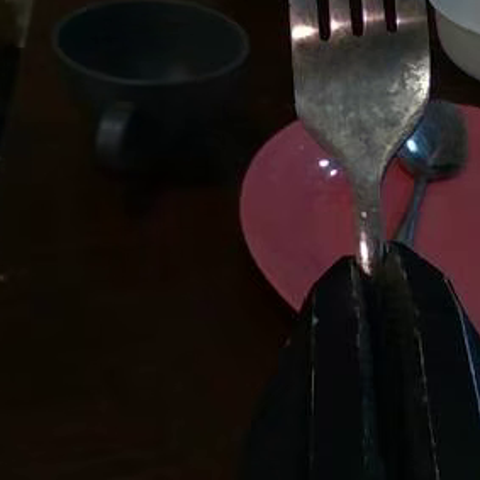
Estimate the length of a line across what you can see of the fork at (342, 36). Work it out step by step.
True span ≈ 2.4 cm
Opposite edges: (290, 40), (427, 31)
Span in pixels = √((427 - 290)² + (40 - 31)²) = 137 px
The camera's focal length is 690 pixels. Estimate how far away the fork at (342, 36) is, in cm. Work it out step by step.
Depth = focal length × true span / span in pixels = 690 × 2.4 / 137 = 12.1 cm
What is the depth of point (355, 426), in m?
0.070
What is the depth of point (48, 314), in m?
0.269
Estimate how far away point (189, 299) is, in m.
0.278
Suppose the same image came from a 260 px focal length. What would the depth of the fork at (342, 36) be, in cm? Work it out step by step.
Depth = focal length × true span / span in pixels = 260 × 2.4 / 137 = 4.6 cm
